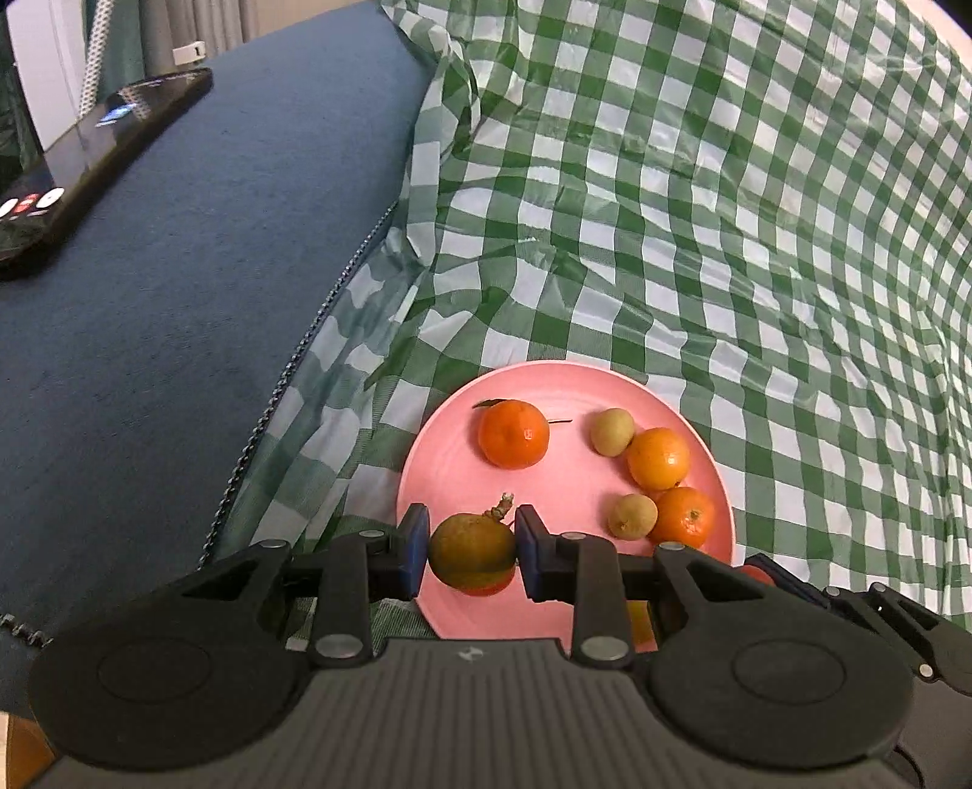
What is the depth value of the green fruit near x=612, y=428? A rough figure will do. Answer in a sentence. I'd say 26 cm.
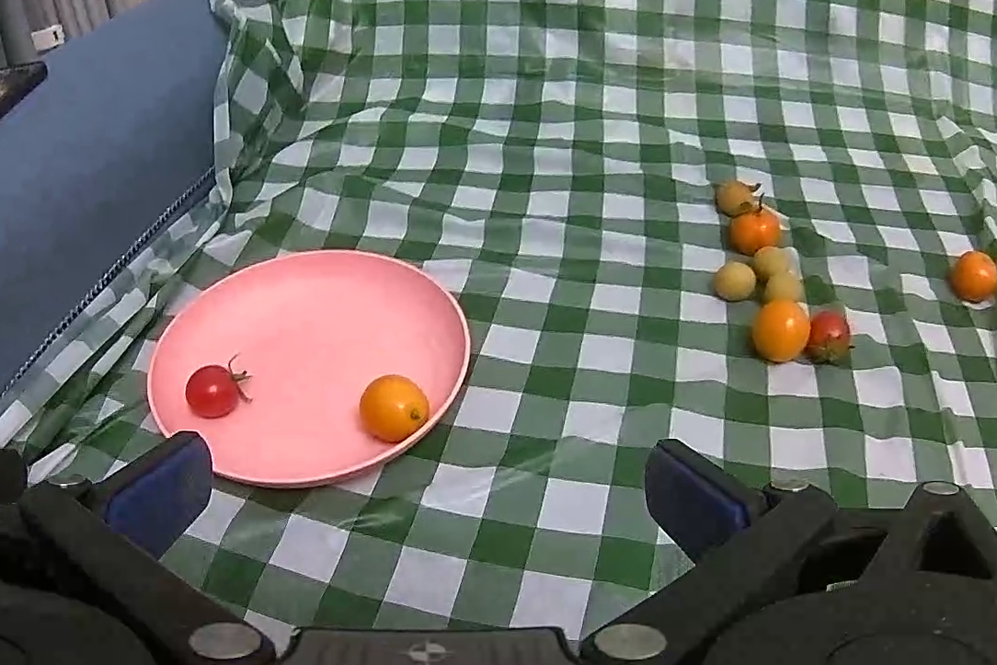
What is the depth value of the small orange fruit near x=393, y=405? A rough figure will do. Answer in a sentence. I'd say 36 cm.
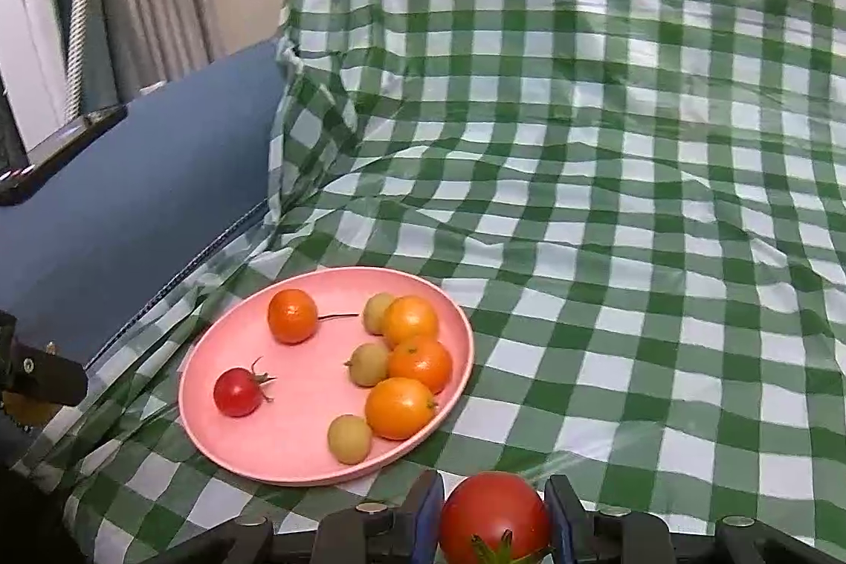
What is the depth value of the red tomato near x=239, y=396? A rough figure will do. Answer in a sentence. I'd say 33 cm.
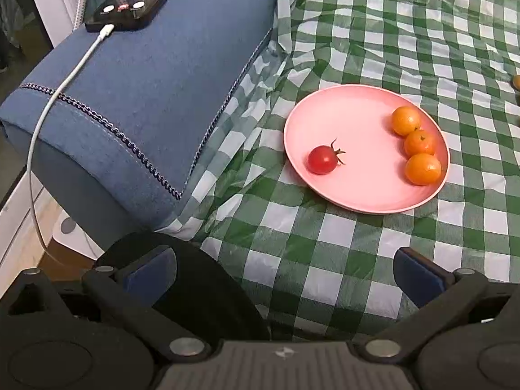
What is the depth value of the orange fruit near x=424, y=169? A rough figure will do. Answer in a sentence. I'd say 34 cm.
